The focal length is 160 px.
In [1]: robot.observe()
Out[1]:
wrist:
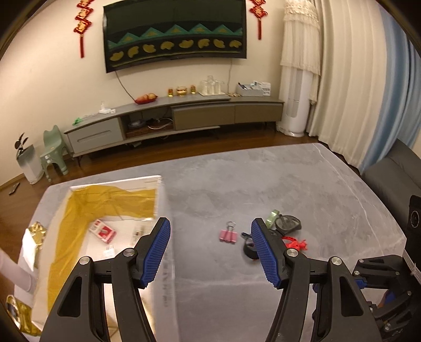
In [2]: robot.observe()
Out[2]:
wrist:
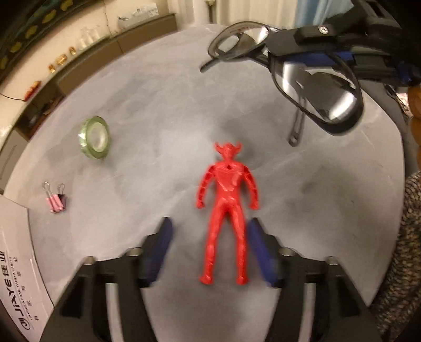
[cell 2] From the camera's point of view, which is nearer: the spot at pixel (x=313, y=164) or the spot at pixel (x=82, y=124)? the spot at pixel (x=313, y=164)
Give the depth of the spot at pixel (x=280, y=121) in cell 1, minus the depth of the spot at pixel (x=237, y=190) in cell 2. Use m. 1.59 meters
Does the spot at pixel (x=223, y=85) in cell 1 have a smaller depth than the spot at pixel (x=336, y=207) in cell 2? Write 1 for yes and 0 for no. 0
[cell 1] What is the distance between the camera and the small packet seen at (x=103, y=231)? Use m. 0.29 meters
